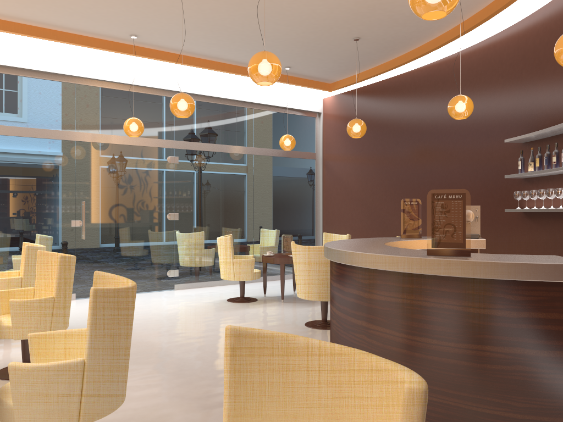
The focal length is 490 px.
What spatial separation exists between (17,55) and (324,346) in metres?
7.45

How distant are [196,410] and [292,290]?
5262 millimetres

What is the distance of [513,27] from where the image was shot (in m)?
6.31

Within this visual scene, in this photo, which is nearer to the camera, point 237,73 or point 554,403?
point 554,403

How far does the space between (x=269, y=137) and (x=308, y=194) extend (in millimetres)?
1499

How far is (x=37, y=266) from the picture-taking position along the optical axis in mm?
4560

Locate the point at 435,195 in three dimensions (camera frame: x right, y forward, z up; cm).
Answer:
(97, 306, 9)

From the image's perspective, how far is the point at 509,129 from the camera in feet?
20.9

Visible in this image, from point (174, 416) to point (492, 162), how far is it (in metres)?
5.39

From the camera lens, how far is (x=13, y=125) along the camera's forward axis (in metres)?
7.17

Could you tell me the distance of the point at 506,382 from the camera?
2721 mm

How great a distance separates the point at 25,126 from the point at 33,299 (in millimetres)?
4277

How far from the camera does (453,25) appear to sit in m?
6.86

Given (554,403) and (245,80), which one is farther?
(245,80)

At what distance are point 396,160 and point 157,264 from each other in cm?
456

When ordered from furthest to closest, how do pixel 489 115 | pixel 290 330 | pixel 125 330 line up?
pixel 489 115 > pixel 290 330 > pixel 125 330

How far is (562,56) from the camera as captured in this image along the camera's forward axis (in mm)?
3731

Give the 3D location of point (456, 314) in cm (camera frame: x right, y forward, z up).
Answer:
(102, 285, -60)

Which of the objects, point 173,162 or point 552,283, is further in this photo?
point 173,162

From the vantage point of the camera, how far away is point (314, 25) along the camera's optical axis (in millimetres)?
6854

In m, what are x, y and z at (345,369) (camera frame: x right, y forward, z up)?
(0.18, 1.37, -0.45)

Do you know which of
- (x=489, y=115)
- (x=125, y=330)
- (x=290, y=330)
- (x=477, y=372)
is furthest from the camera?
(x=489, y=115)

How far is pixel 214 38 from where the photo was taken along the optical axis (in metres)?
7.35
